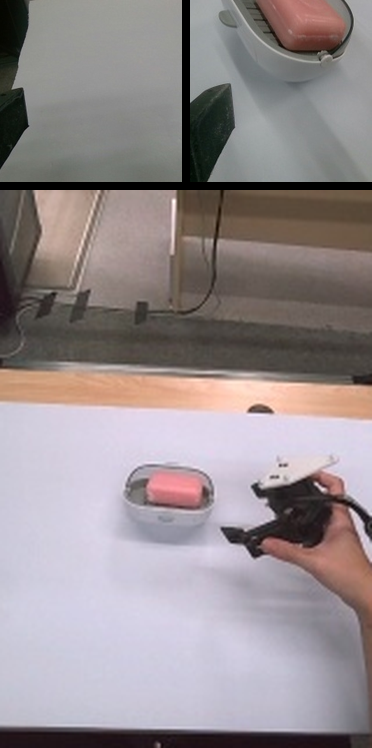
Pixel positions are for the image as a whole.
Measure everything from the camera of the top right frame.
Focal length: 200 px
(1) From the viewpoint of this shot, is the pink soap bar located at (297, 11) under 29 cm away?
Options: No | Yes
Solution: Yes
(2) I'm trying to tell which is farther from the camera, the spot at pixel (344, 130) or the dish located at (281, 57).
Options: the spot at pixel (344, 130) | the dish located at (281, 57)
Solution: the spot at pixel (344, 130)
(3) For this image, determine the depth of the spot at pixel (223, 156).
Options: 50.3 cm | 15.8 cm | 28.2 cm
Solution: 15.8 cm
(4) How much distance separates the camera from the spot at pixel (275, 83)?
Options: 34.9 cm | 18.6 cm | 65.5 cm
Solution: 18.6 cm
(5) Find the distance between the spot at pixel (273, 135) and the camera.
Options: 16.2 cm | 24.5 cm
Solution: 16.2 cm
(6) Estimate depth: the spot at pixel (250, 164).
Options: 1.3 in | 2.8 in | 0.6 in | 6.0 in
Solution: 6.0 in
